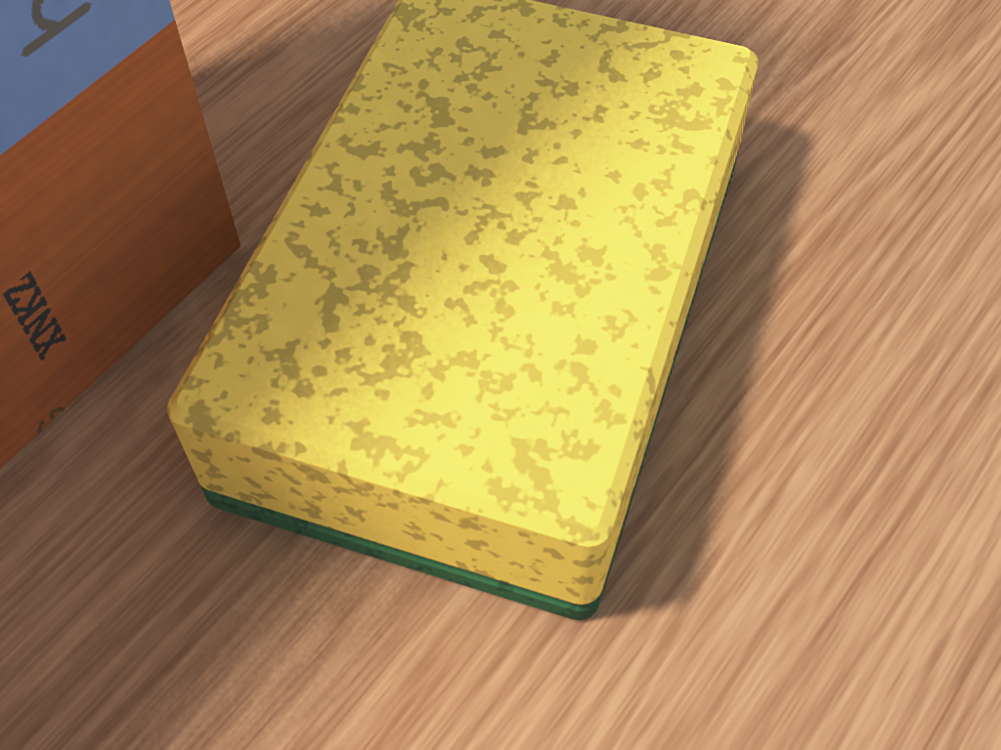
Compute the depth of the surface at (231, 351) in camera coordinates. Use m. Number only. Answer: 0.196
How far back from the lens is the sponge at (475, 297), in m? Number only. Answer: 0.202
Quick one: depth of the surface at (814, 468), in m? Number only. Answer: 0.220
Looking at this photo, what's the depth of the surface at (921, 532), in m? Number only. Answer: 0.213
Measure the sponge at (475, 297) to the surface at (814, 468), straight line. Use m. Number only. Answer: 0.071
